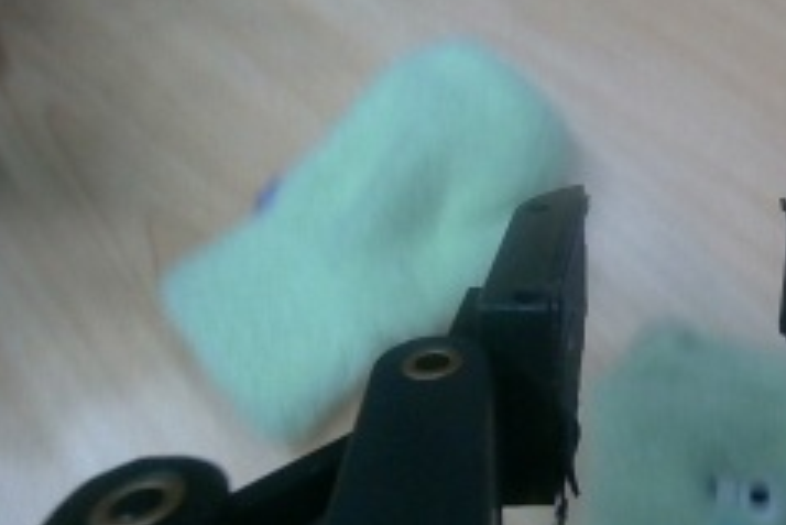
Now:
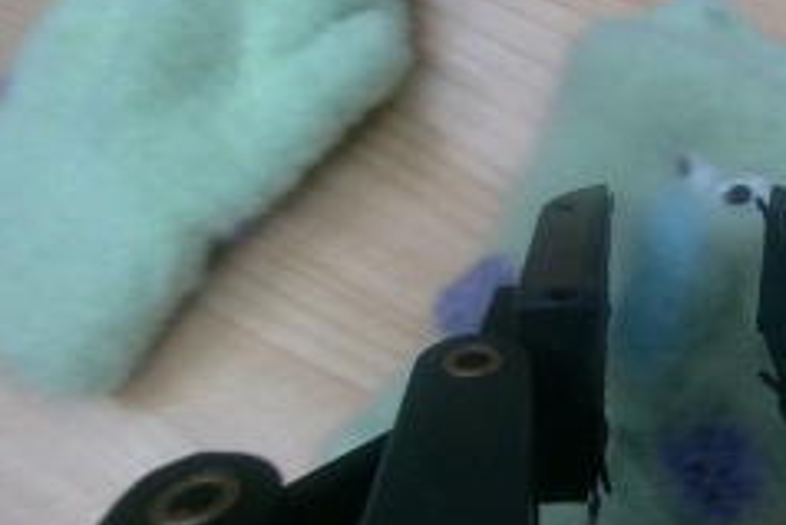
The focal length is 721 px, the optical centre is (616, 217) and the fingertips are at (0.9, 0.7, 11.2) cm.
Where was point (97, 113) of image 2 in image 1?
[336, 239]
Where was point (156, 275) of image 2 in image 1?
[353, 365]
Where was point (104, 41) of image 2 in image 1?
[350, 185]
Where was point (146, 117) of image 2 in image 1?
[369, 250]
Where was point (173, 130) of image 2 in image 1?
[385, 263]
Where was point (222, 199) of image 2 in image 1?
[408, 321]
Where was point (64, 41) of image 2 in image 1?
[322, 175]
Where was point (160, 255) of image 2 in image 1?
[358, 351]
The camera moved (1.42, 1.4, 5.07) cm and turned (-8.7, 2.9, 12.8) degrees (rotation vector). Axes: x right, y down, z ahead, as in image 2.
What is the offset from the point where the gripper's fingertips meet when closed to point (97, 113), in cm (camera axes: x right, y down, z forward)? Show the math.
Match in image 1: (336, 239)
Lens distortion: small
Without the rotation = (336, 239) rotated by (8.7, -2.9, -12.8) degrees = (293, 197)
Shift in x = 293 - 97 = 196 px
Pixels from centre = 293 - 616 = -323 px
Depth = (focal length × move right - pixels from centre × move ahead) / shift = (721 × 1.42 - (-323) × 5.07) / 196 = (1023.82 - (-1637.61)) / 196 = 2661.43 / 196 = 13.6 cm
Right of the camera = (x - centre x) × depth / focal length = (97 - 616) × 13.6 / 721 = -9.8 cm
Down from the camera = (y - centre y) × depth / focal length = (113 - 217) × 13.6 / 721 = -2.0 cm
Offset = (right, down, depth) - fingertips = (-9.8, -2.0, 13.6) - (0.9, 0.7, 11.2) = (-10.7, -2.7, 2.4) cm
Between the fingers? no
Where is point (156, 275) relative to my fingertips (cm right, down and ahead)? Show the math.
Match in image 1: (353, 365)
Lens distortion: small
Without the rotation = (353, 365) rotated by (8.7, -2.9, -12.8) degrees = (346, 314)
Shift in x = 346 - 156 = 190 px
Pixels from centre = 346 - 616 = -270 px
Depth = (focal length × move right - pixels from centre × move ahead) / shift = (721 × 1.42 - (-270) × 5.07) / 190 = (1023.82 - (-1368.9)) / 190 = 2392.72 / 190 = 12.6 cm
Right of the camera = (x - centre x) × depth / focal length = (156 - 616) × 12.6 / 721 = -8.0 cm
Down from the camera = (y - centre y) × depth / focal length = (275 - 217) × 12.6 / 721 = 1.0 cm
Offset = (right, down, depth) - fingertips = (-8.0, 1.0, 12.6) - (0.9, 0.7, 11.2) = (-8.9, 0.3, 1.4) cm
Between the fingers? no
